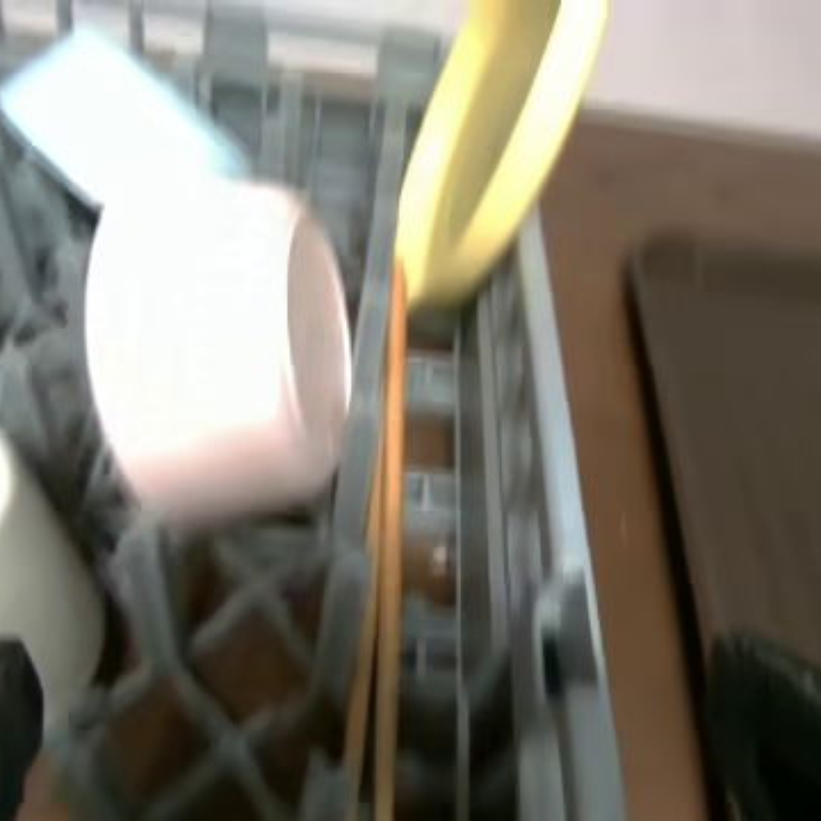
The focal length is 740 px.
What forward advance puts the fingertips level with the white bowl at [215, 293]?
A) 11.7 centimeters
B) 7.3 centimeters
A)
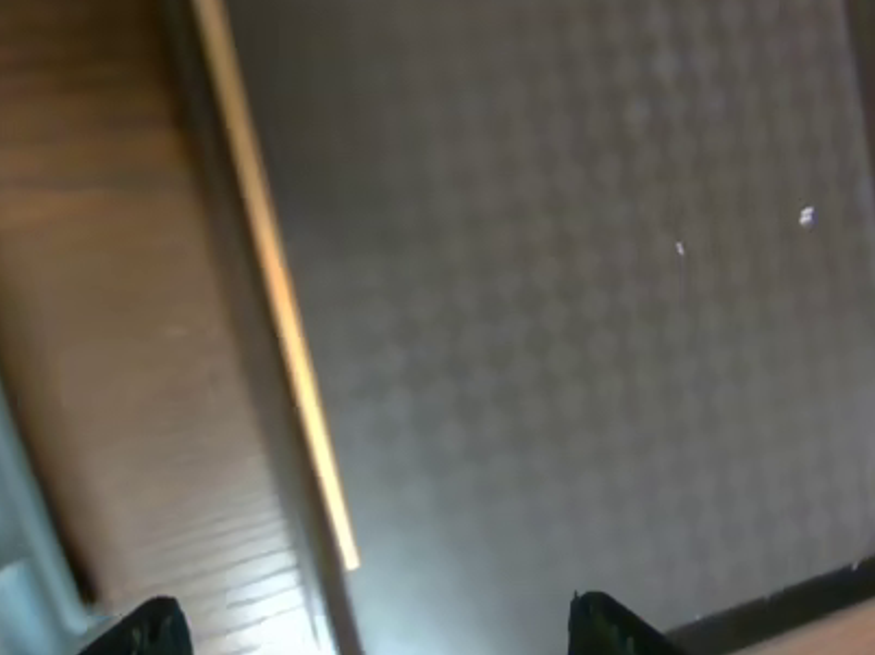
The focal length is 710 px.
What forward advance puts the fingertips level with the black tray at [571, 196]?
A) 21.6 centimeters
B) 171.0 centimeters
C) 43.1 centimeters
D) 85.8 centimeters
A)
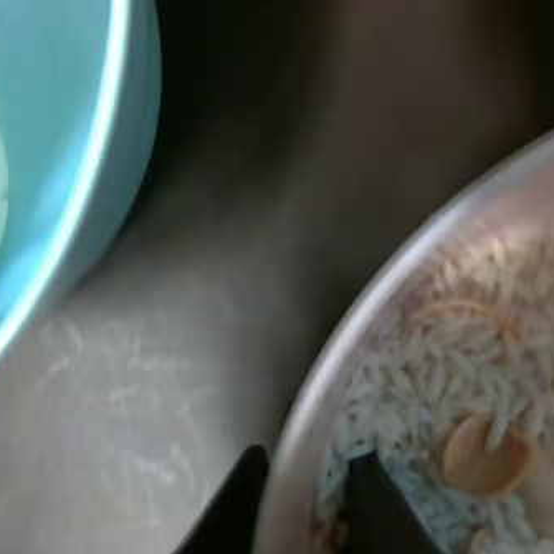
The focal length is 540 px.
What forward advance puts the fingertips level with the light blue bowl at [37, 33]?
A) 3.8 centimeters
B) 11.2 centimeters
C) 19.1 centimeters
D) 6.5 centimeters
A)
